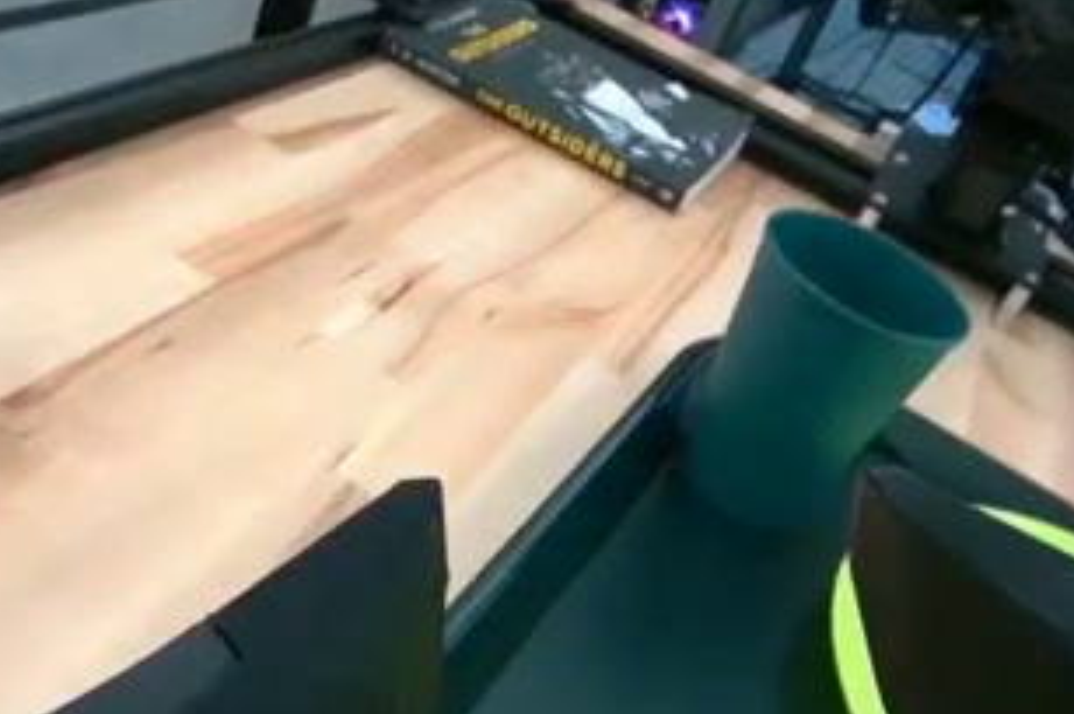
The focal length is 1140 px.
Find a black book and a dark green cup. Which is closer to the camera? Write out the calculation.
Black book: at (526, 68), depth ~ 72.1 cm
Dark green cup: at (848, 327), depth ~ 38.0 cm
Comparison: 38.0 < 72.1
Answer: dark green cup
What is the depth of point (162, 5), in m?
2.703
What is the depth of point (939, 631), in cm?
8.6
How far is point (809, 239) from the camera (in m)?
0.430
